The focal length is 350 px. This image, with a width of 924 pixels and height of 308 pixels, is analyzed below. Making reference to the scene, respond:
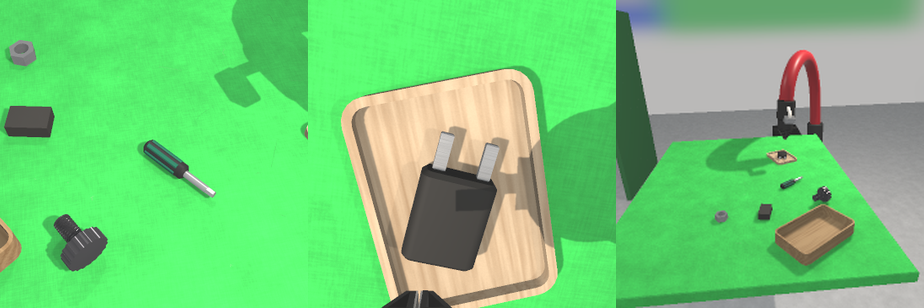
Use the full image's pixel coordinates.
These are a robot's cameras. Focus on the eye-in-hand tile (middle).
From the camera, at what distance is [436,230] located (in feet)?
0.542

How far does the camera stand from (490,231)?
186mm

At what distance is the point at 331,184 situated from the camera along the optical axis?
177mm

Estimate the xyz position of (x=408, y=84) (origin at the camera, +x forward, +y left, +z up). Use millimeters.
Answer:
(168, 25, 34)

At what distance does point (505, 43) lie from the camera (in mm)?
166

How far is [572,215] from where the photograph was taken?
0.627ft

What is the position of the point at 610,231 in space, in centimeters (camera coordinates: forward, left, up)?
(19.5, -8.4, -4.3)

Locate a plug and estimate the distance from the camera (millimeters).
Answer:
(450, 210), 163 millimeters

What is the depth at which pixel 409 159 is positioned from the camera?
0.174m

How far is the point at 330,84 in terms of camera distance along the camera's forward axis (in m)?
0.165

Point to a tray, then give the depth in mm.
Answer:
[409,144], 172 mm

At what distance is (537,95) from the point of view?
173 millimetres
